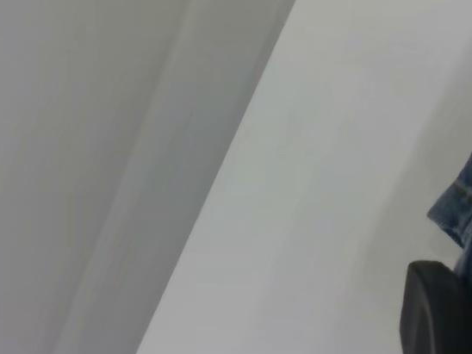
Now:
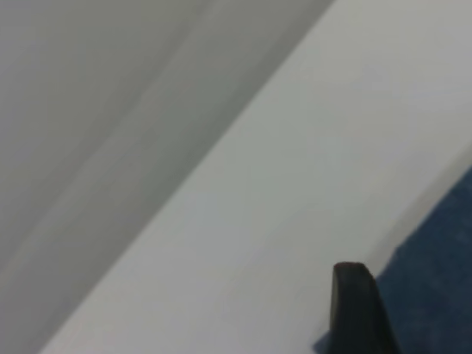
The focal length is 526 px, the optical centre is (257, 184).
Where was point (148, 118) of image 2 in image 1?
[207, 29]
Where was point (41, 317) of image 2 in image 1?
[155, 261]
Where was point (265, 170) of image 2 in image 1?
[345, 39]
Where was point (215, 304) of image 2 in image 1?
[321, 204]
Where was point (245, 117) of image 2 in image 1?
out of view
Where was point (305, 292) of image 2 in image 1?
[424, 163]
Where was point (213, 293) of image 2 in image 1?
[316, 193]
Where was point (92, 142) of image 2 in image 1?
[157, 72]
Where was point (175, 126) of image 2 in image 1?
[236, 28]
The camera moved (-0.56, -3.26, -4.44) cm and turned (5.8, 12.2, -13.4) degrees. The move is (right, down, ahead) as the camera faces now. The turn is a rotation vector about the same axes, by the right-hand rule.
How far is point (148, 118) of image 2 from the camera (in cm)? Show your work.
Same point in image 1: (207, 29)
Lens distortion: small
Corrected for the turn = (207, 29) rotated by (-5.8, -12.2, 13.4) degrees = (126, 60)
Disparity in y = 60 - 118 = -58 px
Pixels from centre = 60 - 184 = -124 px
Depth = (focal length * move down - pixels from centre * move ahead) / disparity = (526 * (-3.26) - (-124) * (-4.44)) / (-58) = (-1714.76 - 550.56) / (-58) = -2265.32 / (-58) = 39.1 cm
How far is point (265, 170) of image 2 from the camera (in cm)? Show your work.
Same point in image 1: (345, 39)
Lens distortion: small
Corrected for the turn = (345, 39) rotated by (-5.8, -12.2, 13.4) degrees = (256, 107)
Disparity in y = 107 - 170 = -63 px
Pixels from centre = 107 - 184 = -77 px
Depth = (focal length * move down - pixels from centre * move ahead) / disparity = (526 * (-3.26) - (-77) * (-4.44)) / (-63) = (-1714.76 - 341.88) / (-63) = -2056.64 / (-63) = 32.6 cm
